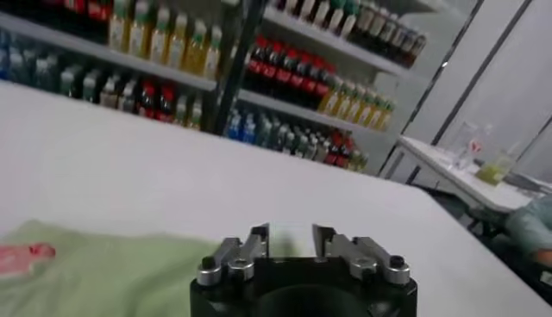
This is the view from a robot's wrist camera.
For the spot at pixel (132, 70) versus the spot at pixel (53, 33), closer to the camera is the spot at pixel (53, 33).
The range from the camera to the spot at pixel (438, 112) is 2.4 m.
The spot at pixel (315, 222) is at a depth of 0.5 m.
The spot at pixel (425, 14) appears at a camera distance of 1.5 m.
The camera is separated from the spot at pixel (141, 82) by 1.3 m.
The distance between the lens and the spot at pixel (249, 66) is 1.3 m.
